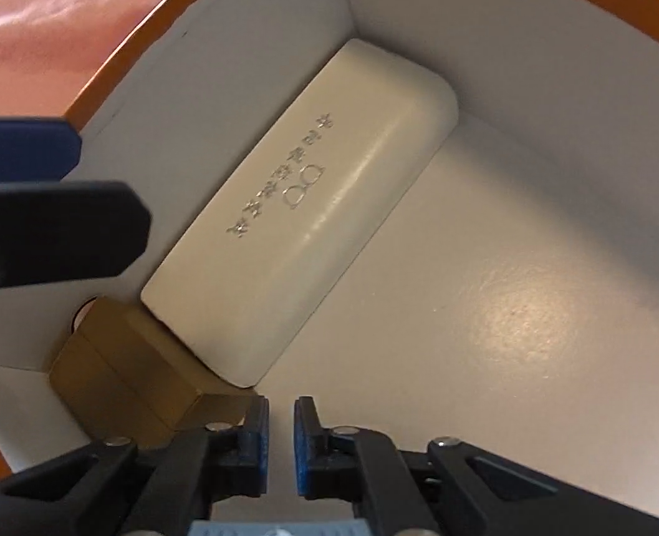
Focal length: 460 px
[request] How far would I have to move to get from point (356, 216) to point (343, 418) in a straight line?
[A] 56 millimeters
[B] 83 millimeters
[reply] B
[request] What's the distance from my viewpoint to point (338, 372)?
[A] 89 millimeters
[B] 192 millimeters
[reply] B
[request] Estimate how far from the lens point (356, 216) is.
[A] 188 millimeters
[B] 282 millimeters
[C] 423 millimeters
[reply] A
